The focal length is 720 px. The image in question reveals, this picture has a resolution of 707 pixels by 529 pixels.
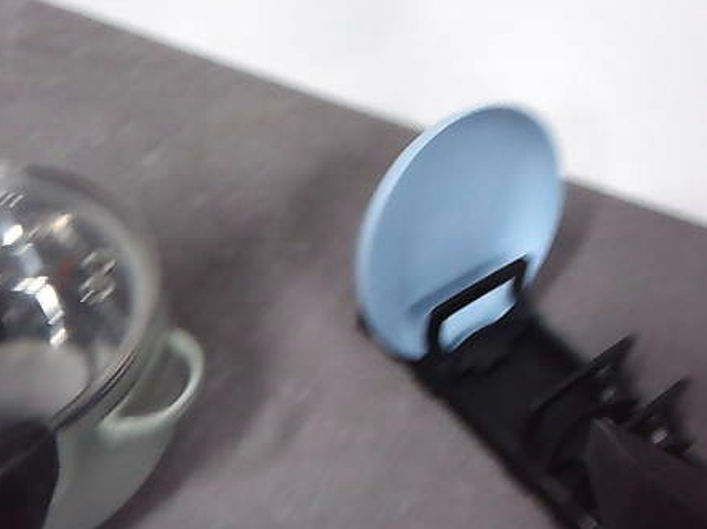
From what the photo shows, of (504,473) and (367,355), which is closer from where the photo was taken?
(504,473)

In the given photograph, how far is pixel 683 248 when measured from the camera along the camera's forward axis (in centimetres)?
70.1

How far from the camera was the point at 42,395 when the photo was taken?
19.70 inches

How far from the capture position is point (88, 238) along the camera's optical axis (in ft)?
1.578

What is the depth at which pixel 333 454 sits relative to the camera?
0.521 metres

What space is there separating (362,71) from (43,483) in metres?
0.744

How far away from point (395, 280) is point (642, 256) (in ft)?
0.937

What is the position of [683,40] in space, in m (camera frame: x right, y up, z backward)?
(0.280, 0.190, -0.633)

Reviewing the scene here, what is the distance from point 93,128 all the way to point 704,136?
0.602 m

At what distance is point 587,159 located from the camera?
2.444ft

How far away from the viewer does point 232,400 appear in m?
0.544

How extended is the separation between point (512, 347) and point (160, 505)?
0.964 ft

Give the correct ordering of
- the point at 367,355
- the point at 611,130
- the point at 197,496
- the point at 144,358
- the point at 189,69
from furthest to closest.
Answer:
1. the point at 189,69
2. the point at 611,130
3. the point at 367,355
4. the point at 197,496
5. the point at 144,358

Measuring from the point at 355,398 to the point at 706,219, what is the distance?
412 millimetres

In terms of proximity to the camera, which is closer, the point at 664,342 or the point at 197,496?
the point at 197,496

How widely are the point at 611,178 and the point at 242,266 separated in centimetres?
38.5

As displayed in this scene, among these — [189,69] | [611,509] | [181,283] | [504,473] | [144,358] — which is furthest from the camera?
[189,69]

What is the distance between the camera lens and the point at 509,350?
0.582m

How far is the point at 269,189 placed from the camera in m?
0.717

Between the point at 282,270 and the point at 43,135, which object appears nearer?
the point at 282,270

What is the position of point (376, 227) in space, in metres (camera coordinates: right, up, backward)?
(0.015, 0.024, -0.472)

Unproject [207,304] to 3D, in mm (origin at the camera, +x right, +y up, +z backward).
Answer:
(-124, -34, -607)

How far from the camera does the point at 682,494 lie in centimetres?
9.0
